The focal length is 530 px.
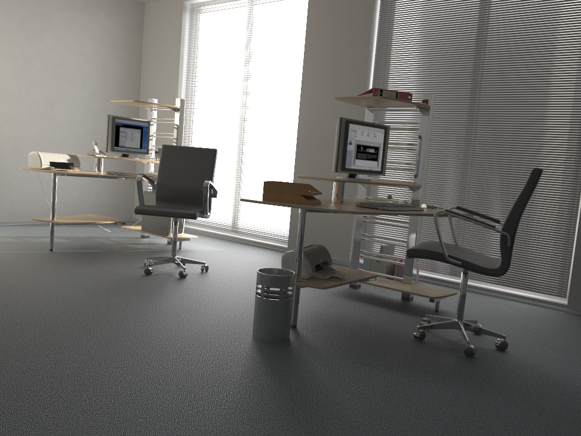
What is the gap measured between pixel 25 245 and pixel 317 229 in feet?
9.34

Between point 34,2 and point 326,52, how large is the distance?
3471 mm

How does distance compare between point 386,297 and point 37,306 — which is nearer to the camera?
point 37,306

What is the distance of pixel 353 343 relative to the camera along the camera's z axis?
2.95m

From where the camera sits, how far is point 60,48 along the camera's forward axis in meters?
6.40

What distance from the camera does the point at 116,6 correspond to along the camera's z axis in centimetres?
692

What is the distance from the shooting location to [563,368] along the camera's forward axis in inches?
111

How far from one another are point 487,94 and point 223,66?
337 cm

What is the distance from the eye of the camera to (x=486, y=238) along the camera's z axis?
458 cm

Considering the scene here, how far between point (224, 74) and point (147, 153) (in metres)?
1.52

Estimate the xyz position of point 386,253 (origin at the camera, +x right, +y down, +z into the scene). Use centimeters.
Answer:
(87, 32, 479)

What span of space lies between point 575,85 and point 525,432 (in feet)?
10.2

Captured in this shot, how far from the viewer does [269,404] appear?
211 centimetres

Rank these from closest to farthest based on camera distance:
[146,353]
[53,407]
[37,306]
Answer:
[53,407]
[146,353]
[37,306]

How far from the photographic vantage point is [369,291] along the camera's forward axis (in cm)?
428

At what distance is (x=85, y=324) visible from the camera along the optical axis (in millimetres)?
2882

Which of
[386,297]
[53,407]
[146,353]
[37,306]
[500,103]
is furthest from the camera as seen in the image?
[500,103]

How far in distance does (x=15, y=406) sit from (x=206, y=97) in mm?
5215

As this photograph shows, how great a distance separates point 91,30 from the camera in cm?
669

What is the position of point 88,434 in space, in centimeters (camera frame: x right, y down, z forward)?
(-68, 73, 177)

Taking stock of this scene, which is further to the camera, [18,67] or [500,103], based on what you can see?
[18,67]

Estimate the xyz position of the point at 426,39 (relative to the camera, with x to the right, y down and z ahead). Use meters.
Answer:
(1.25, -1.64, 4.88)

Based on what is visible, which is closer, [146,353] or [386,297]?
[146,353]
